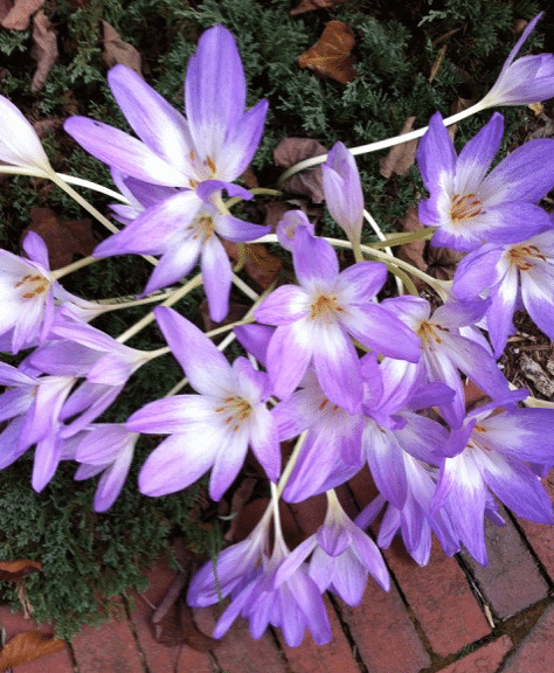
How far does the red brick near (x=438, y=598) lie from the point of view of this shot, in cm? About 110.6 centimeters
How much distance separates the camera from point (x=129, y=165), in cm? About 73.8 centimeters
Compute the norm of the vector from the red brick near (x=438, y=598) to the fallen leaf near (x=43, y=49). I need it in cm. About 66.8 centimeters
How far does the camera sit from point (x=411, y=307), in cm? About 76.7 centimeters
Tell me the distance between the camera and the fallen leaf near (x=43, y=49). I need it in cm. About 103.4 centimeters
